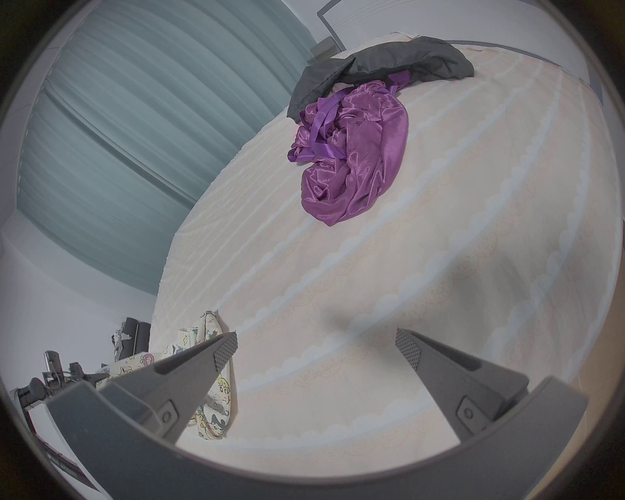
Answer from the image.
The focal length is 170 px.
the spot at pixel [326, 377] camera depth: 5.2 inches
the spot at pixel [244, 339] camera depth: 8.3 inches
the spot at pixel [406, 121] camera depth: 8.2 inches
